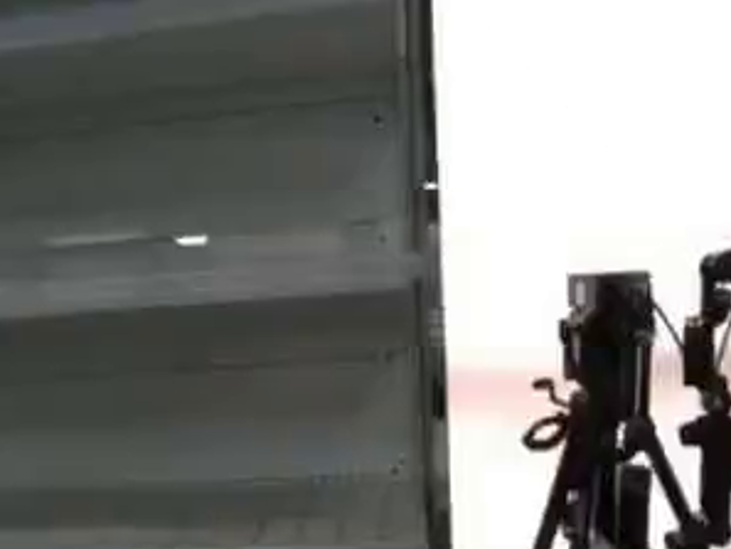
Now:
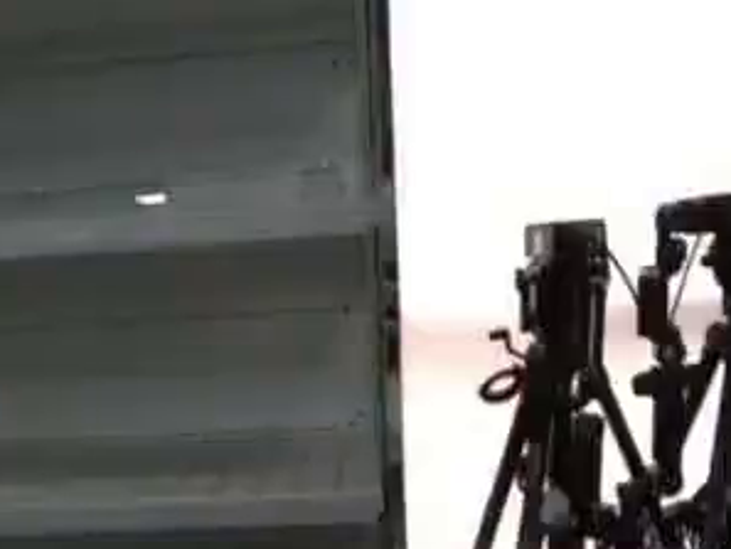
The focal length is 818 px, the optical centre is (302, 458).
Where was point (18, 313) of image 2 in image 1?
[68, 363]
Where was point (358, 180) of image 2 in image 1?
[398, 236]
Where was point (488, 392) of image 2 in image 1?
[532, 440]
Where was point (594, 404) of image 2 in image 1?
[640, 455]
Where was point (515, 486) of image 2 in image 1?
[560, 533]
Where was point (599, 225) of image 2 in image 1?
[643, 277]
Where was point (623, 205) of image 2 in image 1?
[666, 252]
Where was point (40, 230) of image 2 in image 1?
[93, 286]
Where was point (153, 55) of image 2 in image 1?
[201, 115]
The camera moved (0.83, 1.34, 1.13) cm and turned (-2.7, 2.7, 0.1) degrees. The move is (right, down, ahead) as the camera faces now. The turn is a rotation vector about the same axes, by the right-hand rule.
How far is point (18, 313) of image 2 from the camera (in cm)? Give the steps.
Match in image 1: (68, 363)
Lens distortion: small
With the camera's turn undone = (68, 363) rotated by (2.7, -2.7, -0.1) degrees = (24, 322)
Parallax in y = 322 − 313 = 9 px, too small to triangulate
Depth ≈ 141.0 cm
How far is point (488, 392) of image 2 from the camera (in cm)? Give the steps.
Match in image 1: (532, 440)
Lens distortion: small
With the camera's turn undone = (532, 440) rotated by (2.7, -2.7, -0.1) degrees = (491, 401)
Parallax in y = 401 − 392 = 9 px, too small to triangulate
Depth ≈ 133.0 cm
